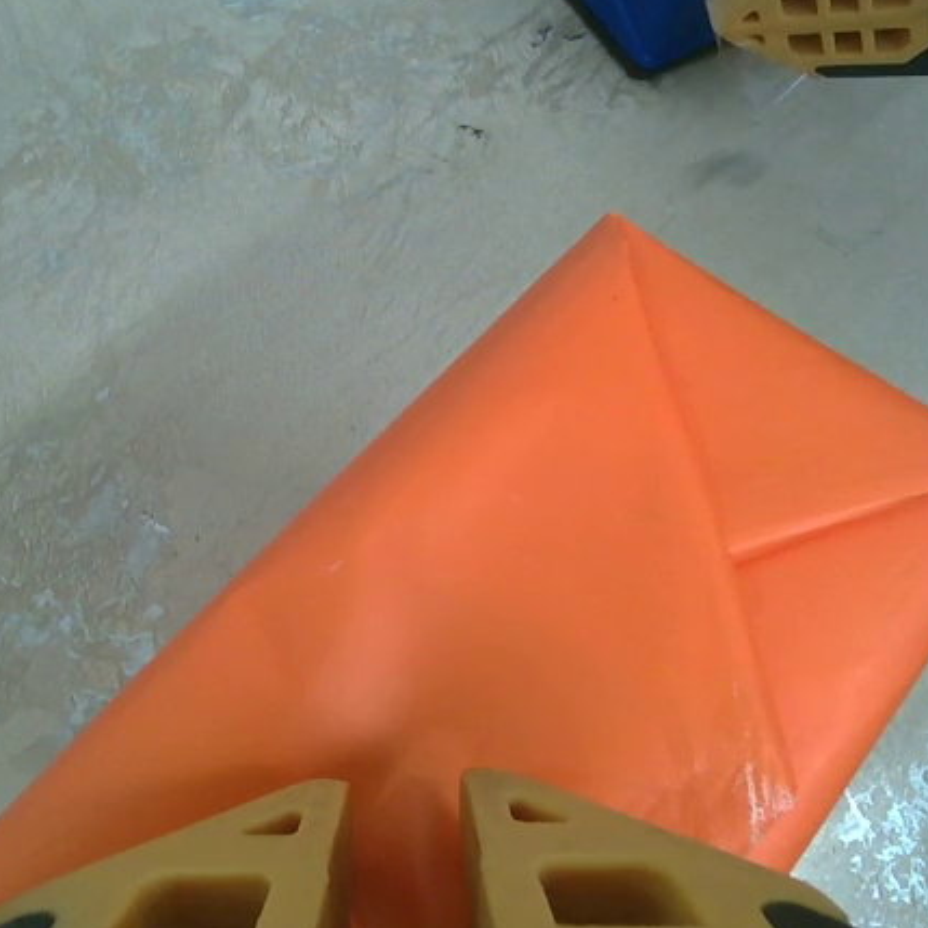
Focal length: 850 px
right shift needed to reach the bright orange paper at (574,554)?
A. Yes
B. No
A. Yes
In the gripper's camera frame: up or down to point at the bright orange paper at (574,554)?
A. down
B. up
B. up
